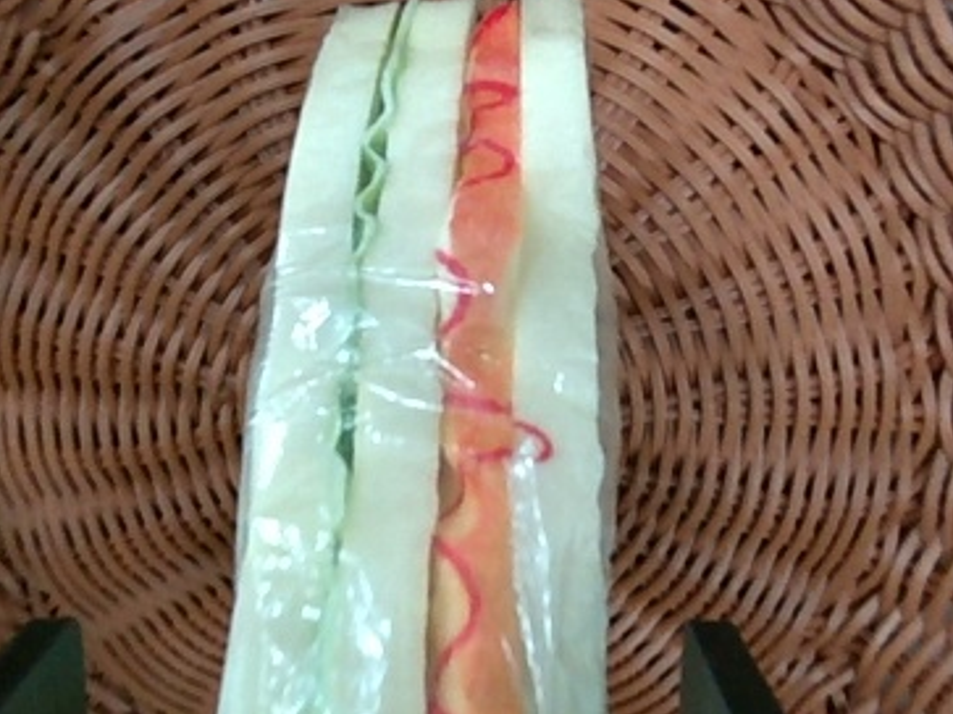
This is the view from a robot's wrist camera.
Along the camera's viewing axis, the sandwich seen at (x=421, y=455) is 5in out.
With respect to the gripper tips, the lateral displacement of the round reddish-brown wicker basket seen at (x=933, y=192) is 4in to the right.
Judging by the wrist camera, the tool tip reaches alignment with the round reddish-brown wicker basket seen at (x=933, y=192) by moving up.
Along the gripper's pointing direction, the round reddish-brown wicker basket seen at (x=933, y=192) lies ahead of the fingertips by 2in.
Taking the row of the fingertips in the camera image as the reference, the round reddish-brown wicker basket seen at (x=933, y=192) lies above it.
